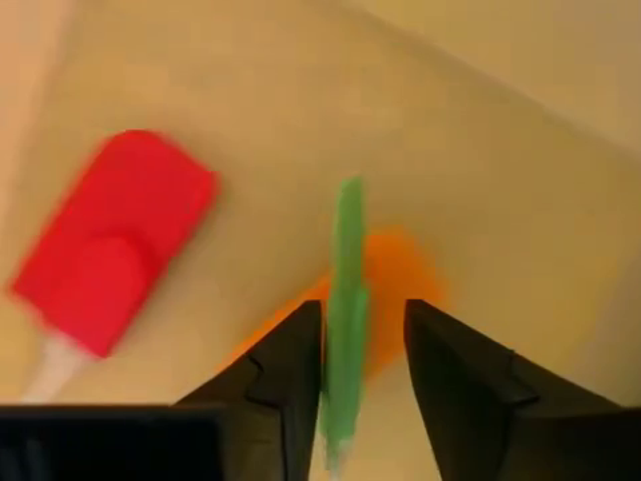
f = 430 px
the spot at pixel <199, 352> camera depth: 13.1 centimeters
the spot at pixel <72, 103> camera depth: 11.8 centimeters
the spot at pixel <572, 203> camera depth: 13.0 centimeters
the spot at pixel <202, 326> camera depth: 13.0 centimeters
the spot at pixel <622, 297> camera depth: 13.6 centimeters
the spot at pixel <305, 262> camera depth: 12.7 centimeters
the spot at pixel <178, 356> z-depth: 13.1 centimeters
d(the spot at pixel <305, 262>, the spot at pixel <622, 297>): 10.2 centimeters
